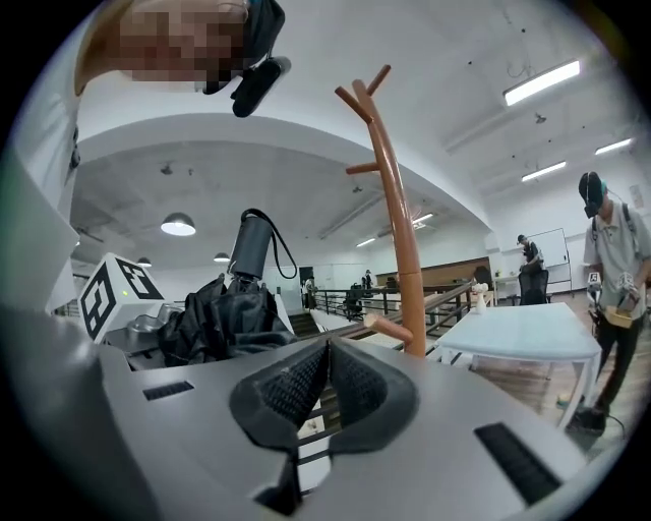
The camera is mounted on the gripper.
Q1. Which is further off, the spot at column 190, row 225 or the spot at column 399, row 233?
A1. the spot at column 190, row 225

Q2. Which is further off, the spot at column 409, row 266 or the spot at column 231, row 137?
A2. the spot at column 231, row 137

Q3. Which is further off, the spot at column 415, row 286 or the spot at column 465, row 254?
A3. the spot at column 465, row 254

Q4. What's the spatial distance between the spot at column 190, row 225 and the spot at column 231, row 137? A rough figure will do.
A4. 185 cm

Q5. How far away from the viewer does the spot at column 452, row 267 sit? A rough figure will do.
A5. 449 cm

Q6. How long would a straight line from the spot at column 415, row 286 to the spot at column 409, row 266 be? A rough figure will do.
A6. 3 cm

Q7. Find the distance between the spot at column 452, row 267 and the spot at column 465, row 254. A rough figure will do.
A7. 62 cm

